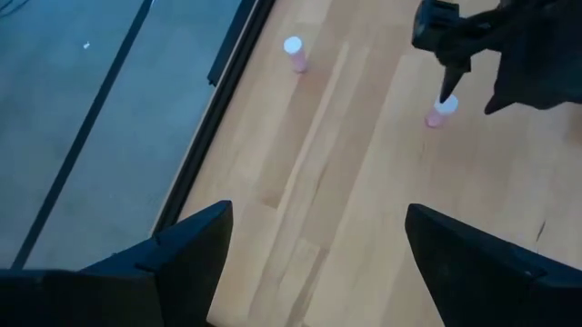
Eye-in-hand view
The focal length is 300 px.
- Scanning the photo from top to bottom, do you reach the white cap located at [446, 108] after the small pink bottle located at [294, 44]?
a) yes
b) no
- a
- To avoid crossing, the arm entering from the image's right edge should take which object, the small pink bottle located at [294, 44] or the white cap located at [446, 108]?
a) the white cap
b) the small pink bottle
- a
- Which side edge of the image does the small pink bottle located at [294, 44] fail to be nearer to than the white cap located at [446, 108], right or left?
a) left
b) right
- b
